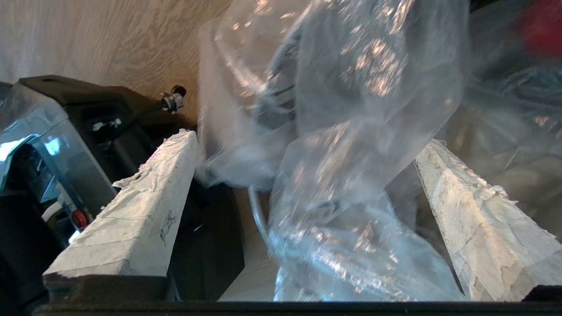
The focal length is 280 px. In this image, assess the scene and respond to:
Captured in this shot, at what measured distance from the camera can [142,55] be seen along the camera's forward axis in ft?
1.940

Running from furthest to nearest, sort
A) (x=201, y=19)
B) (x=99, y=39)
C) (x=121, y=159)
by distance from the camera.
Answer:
(x=99, y=39) > (x=201, y=19) > (x=121, y=159)

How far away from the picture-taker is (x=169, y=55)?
1.829 feet

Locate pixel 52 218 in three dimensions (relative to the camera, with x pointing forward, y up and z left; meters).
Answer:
(0.481, -0.100, 0.393)

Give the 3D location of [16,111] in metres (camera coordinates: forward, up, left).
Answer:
(0.402, 0.069, 0.380)

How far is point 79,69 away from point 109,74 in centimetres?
12.4

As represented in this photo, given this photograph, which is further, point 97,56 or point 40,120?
point 97,56

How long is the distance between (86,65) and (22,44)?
0.966 feet

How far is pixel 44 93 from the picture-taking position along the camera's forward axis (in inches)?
13.88

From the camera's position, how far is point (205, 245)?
0.404 metres

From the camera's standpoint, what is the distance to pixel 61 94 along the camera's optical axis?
34.5 centimetres

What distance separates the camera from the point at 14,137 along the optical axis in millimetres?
425

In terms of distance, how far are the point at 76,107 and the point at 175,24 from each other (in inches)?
10.67

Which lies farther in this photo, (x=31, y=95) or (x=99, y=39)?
(x=99, y=39)

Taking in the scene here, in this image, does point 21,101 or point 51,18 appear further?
point 51,18

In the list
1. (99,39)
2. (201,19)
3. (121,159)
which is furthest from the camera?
(99,39)

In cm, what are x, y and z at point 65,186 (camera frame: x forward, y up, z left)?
(40.4, -3.8, 31.1)

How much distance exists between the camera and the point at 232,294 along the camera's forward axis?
2.184ft

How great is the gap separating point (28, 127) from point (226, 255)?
1.139 feet

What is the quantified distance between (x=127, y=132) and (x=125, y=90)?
0.191 metres

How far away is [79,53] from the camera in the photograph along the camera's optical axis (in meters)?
0.688

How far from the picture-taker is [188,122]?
0.564 meters

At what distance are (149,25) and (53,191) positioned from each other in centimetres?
36.4
